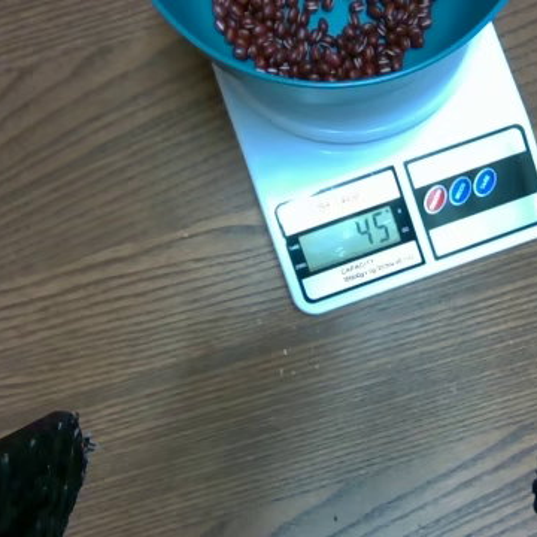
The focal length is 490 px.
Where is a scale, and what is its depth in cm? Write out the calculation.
Position in the image: (406, 203)
Edge pixels: (257, 194), (523, 104)
Apparent size = sqrt((523 - 257)**2 + (194 - 104)**2) = 281 px
Real size ~ 15.1 cm
Depth = focal length * real size / apparent size = 490 * 15.1 / 281 = 26.3 cm
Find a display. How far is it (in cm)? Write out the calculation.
Position in the image: (364, 233)
Edge pixels: (305, 254), (393, 222)
Apparent size = sqrt((393 - 305)**2 + (254 - 222)**2) = 94 px
Real size ~ 5.0 cm
Depth = focal length * real size / apparent size = 490 * 5.0 / 94 = 26.1 cm
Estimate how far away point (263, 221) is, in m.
0.278
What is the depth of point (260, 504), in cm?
27.0
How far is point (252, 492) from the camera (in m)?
0.270
